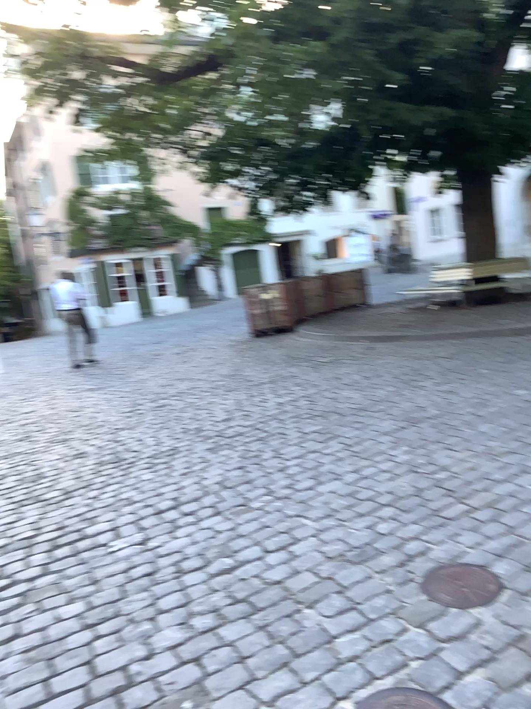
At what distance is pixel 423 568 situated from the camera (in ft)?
7.92

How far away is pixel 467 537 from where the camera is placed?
2.62 metres

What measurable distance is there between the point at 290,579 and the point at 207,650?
0.51 meters

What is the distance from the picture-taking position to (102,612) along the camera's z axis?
244 cm

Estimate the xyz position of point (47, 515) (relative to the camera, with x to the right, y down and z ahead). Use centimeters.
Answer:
(-132, 102, 356)

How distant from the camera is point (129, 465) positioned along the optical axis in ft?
14.2

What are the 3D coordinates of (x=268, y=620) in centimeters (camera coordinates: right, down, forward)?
(2, 103, 220)

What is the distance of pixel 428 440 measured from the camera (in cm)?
396

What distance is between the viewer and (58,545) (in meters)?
3.12

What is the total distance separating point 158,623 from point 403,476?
168 cm

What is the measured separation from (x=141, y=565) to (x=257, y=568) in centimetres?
59

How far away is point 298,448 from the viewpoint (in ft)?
13.6

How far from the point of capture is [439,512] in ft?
9.48

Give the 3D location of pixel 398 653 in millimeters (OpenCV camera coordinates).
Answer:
(440, 1007, 1923)

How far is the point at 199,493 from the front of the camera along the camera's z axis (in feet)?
11.8

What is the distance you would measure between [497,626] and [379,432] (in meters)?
2.30
